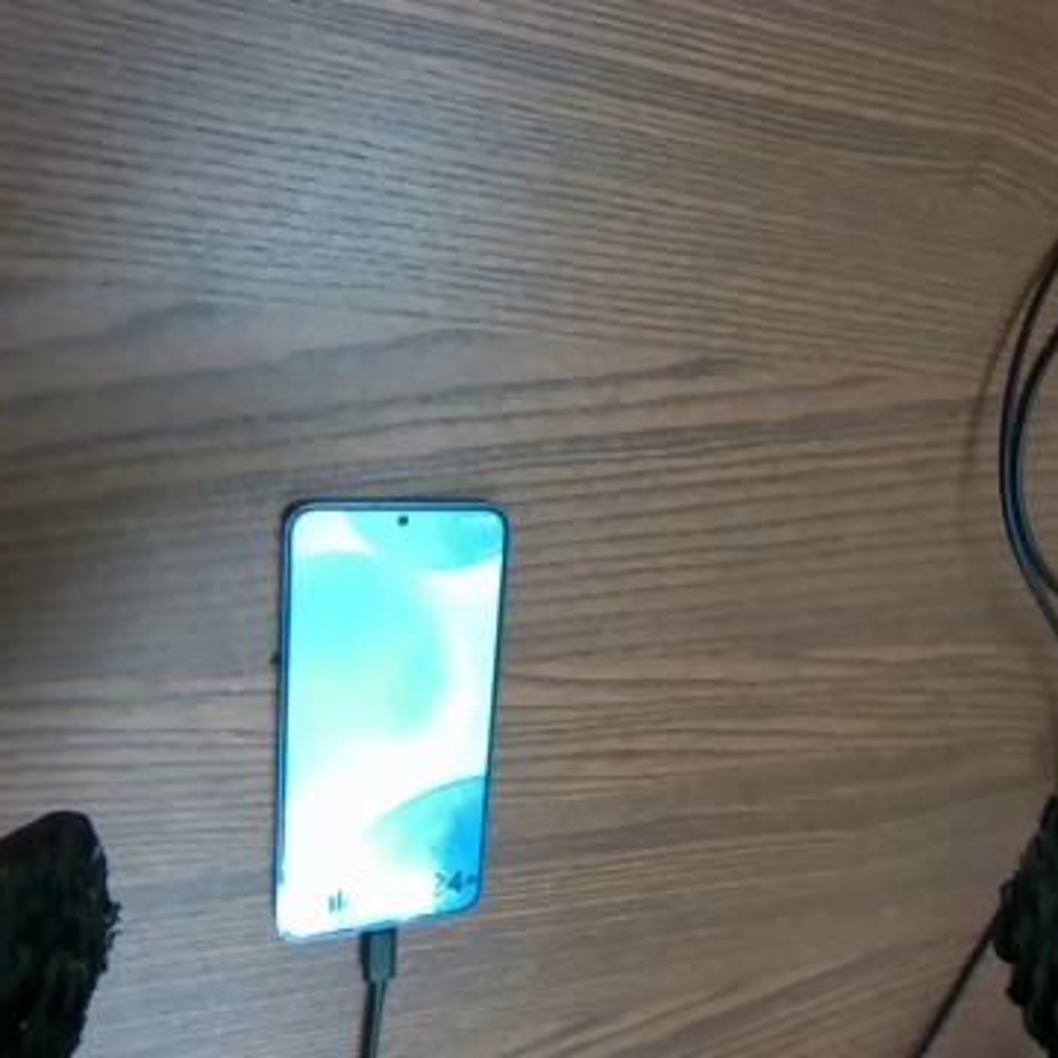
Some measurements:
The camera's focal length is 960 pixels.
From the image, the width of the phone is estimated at 7.4cm.
